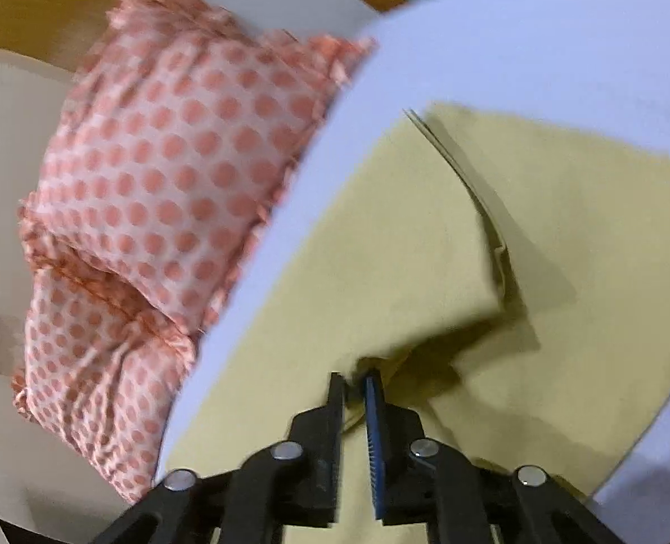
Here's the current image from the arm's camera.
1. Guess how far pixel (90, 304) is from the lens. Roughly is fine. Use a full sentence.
As far as I can tell, pixel (90, 304) is 49 cm from the camera.
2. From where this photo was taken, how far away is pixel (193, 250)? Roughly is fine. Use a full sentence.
Pixel (193, 250) appears at a camera distance of 37 cm.
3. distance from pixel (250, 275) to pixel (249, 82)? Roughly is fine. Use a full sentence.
The 3D distance between pixel (250, 275) and pixel (249, 82) comes to 21 cm.
